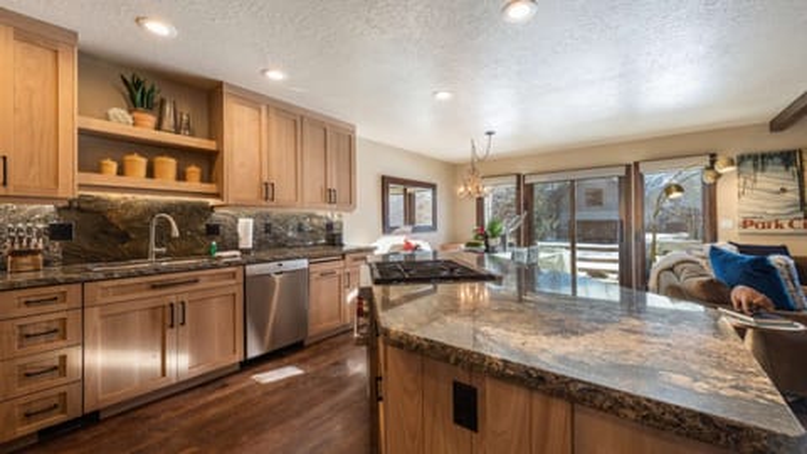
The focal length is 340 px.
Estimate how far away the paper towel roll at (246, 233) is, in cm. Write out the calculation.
Opposite edges: (245, 217), (245, 249)
Real span ≈ 30.3 cm
Apparent span = 249 - 217 = 32 px
Depth = focal length * real span / apparent span = 340 * 30.3 / 32 = 321.9 cm
